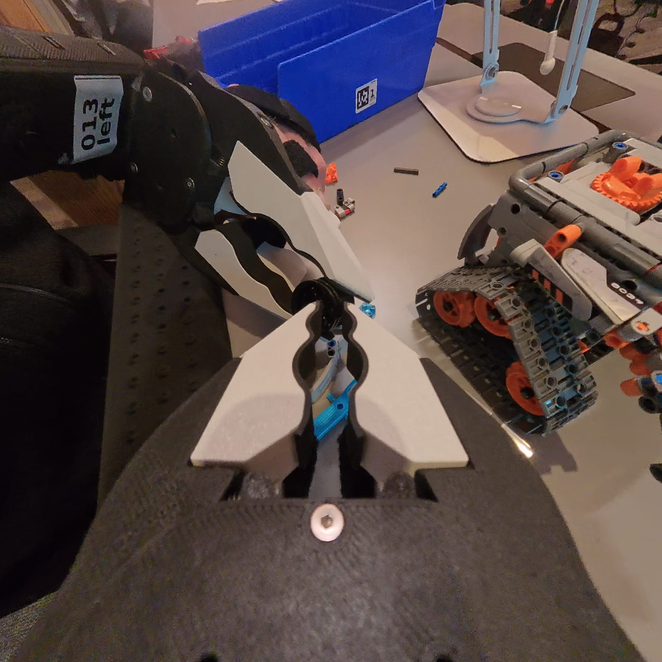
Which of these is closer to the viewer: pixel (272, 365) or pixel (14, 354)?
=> Pixel (272, 365).
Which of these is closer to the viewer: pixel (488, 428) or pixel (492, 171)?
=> Pixel (488, 428).
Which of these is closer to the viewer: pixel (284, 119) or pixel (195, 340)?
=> Pixel (284, 119).
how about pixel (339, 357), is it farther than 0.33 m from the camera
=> No.
